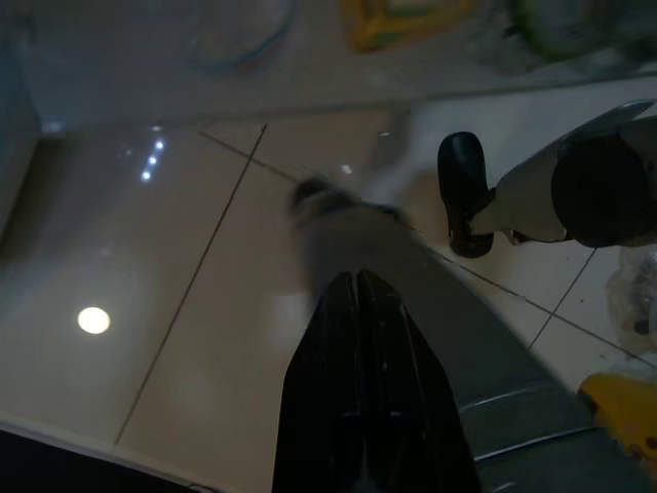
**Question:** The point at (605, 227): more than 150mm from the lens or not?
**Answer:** yes

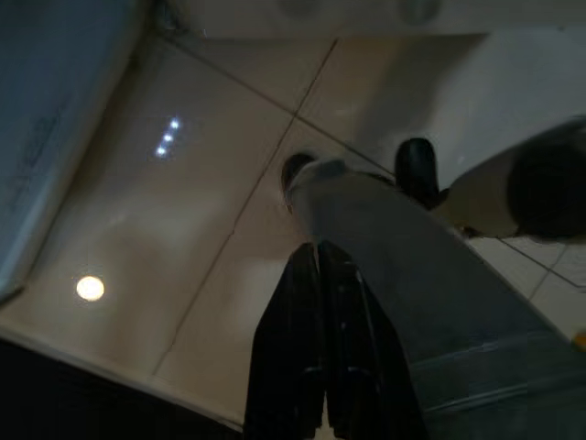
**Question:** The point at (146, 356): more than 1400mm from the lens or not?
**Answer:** no

